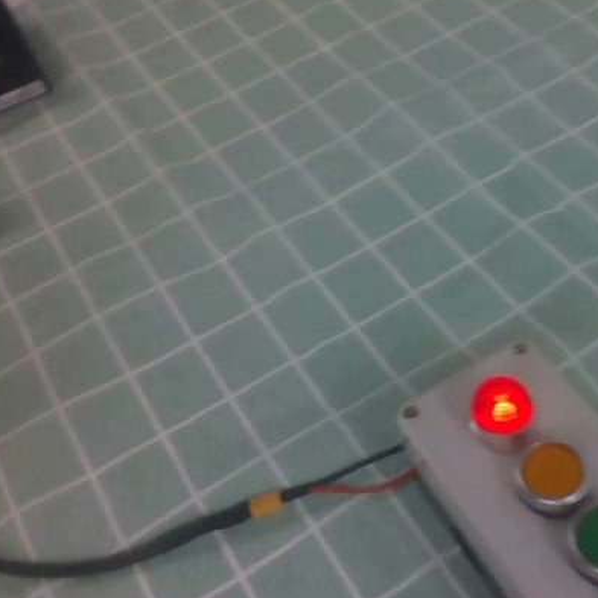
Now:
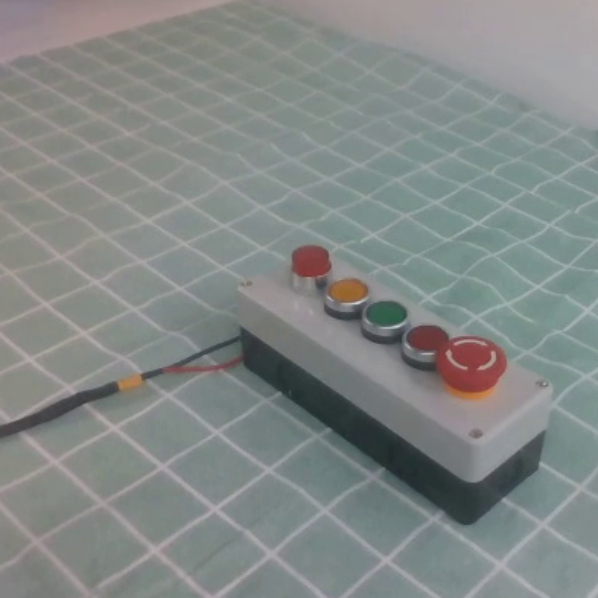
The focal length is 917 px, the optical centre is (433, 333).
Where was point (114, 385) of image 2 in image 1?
[247, 508]
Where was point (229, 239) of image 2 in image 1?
[426, 243]
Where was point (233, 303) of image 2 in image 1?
[417, 364]
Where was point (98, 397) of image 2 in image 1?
[226, 525]
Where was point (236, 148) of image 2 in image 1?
[457, 73]
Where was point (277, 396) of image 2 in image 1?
[454, 553]
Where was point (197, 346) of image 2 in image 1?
[359, 445]
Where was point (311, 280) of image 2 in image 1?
[497, 437]
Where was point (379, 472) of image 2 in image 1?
out of view
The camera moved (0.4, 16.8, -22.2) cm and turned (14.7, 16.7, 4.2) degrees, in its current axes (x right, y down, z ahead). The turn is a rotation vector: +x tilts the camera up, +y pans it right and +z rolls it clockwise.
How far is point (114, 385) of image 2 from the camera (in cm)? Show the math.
Same point in image 1: (247, 508)
Lens distortion: small
Without the rotation = (247, 508) rotated by (-14.7, -16.7, -4.2) degrees = (-67, 838)
Parallax in y = 838 − 385 = 453 px
Pixels from centre = 838 − 333 = 505 px
Depth = (focal length × move down − pixels from centre × move ahead) ÷ parallax = (917 × 16.8 − 505 × (-22.2)) ÷ 453 = (15405.6 − (-11211)) ÷ 453 = 26616.6 ÷ 453 = 58.8 cm
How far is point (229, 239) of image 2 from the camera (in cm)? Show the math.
Same point in image 1: (426, 243)
Lens distortion: small
Without the rotation = (426, 243) rotated by (-14.7, -16.7, -4.2) degrees = (150, 494)
Parallax in y = 494 − 239 = 255 px
Pixels from centre = 494 − 333 = 161 px
Depth = (focal length × move down − pixels from centre × move ahead) ÷ parallax = (917 × 16.8 − 161 × (-22.2)) ÷ 255 = (15405.6 − (-3574.2)) ÷ 255 = 18979.8 ÷ 255 = 74.4 cm
